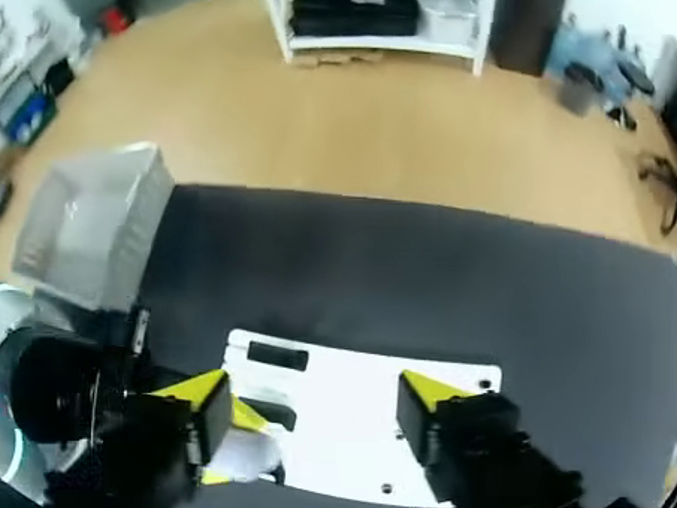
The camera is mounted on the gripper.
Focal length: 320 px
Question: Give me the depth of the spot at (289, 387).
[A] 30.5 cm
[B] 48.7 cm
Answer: A

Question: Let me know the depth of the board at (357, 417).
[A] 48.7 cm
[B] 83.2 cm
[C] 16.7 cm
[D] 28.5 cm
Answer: D

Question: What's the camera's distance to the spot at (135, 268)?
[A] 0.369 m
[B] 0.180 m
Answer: A

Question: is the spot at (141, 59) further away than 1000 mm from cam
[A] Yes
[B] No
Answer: A

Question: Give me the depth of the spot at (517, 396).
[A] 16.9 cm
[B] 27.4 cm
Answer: B

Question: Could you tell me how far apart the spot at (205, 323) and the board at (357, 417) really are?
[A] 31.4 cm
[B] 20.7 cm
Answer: B

